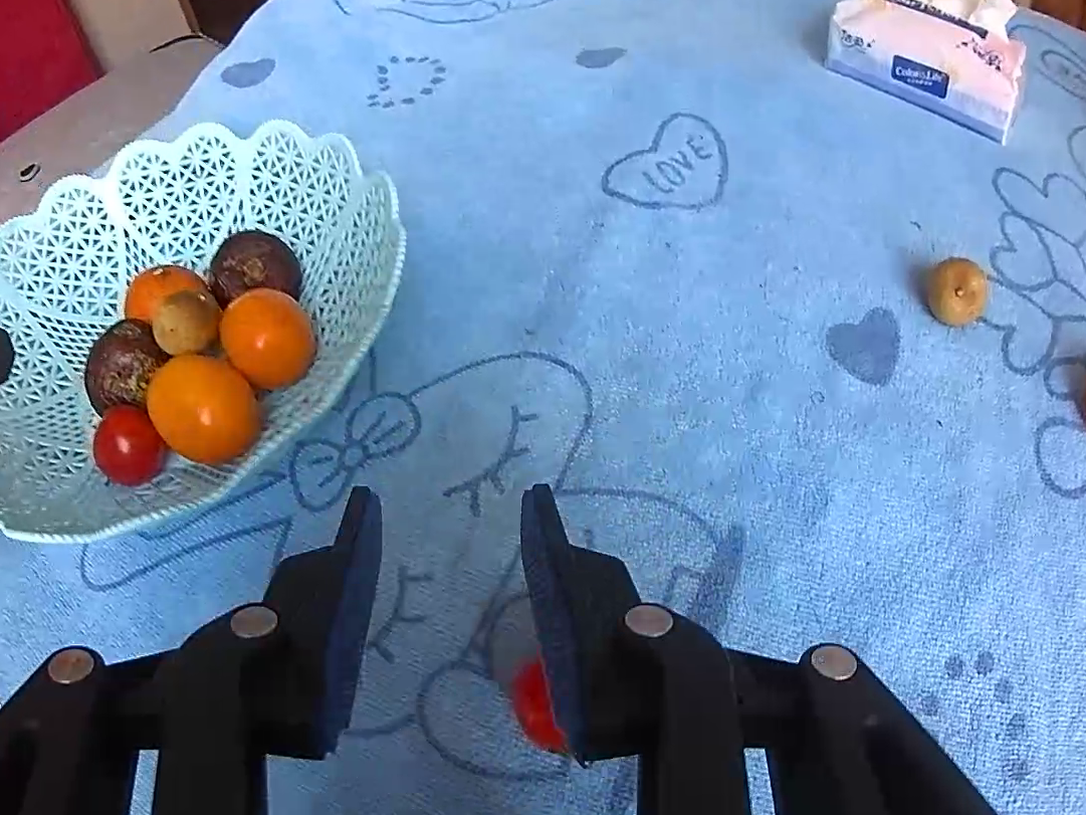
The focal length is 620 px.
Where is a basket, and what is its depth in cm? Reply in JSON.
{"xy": [12, 461], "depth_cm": 19.8}
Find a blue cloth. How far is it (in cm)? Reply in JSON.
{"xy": [670, 234], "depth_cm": 24.6}
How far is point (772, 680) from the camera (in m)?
0.068
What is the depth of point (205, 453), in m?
0.200
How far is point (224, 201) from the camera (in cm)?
28.9
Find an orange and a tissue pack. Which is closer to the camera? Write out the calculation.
Orange: pixel (268, 343), depth ≈ 21.5 cm
Tissue pack: pixel (938, 48), depth ≈ 23.8 cm
Comparison: 21.5 < 23.8
Closer: orange
